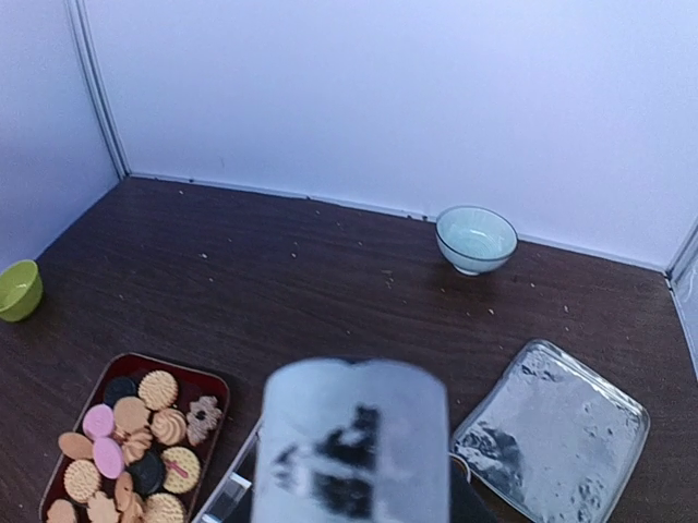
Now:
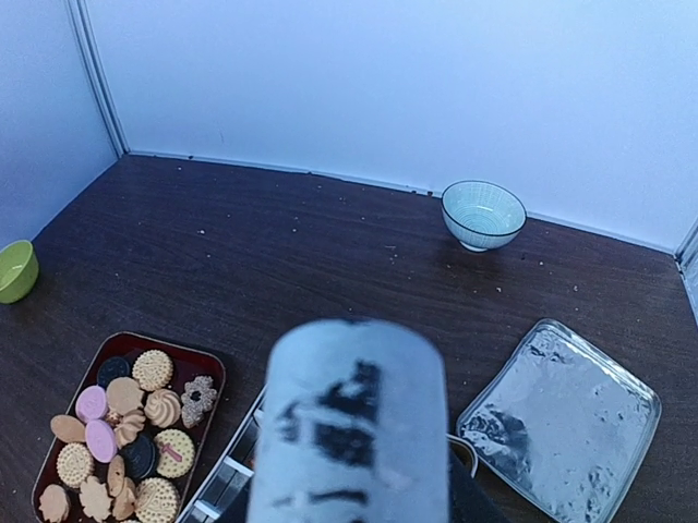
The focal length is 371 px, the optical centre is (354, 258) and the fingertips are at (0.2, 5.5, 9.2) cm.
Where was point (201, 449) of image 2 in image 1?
[207, 466]
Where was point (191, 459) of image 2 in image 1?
[197, 475]
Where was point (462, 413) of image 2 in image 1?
[456, 430]
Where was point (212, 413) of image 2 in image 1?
[217, 432]
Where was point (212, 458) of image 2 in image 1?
[217, 474]
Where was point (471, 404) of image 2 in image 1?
[464, 422]
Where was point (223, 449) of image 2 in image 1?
[227, 466]
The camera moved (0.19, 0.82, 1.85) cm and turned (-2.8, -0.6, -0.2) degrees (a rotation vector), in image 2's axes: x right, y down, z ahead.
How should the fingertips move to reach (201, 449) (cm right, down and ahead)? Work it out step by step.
In image 1: (207, 466)
Lens distortion: too large to triangulate
Estimated depth ≈ 28.5 cm
Right of the camera ≈ -13.9 cm
Down from the camera ≈ 17.3 cm
From the fingertips = (right, down, depth) - fingertips = (-13.9, 17.3, 28.5) - (0.2, 5.5, 9.2) = (-14.1, 11.8, 19.3) cm
Between the fingers? no
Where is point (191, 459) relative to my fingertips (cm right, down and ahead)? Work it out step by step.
In image 1: (197, 475)
Lens distortion: too large to triangulate
Estimated depth ≈ 27.8 cm
Right of the camera ≈ -14.7 cm
Down from the camera ≈ 18.1 cm
From the fingertips = (right, down, depth) - fingertips = (-14.7, 18.1, 27.8) - (0.2, 5.5, 9.2) = (-14.9, 12.6, 18.6) cm
Between the fingers? no
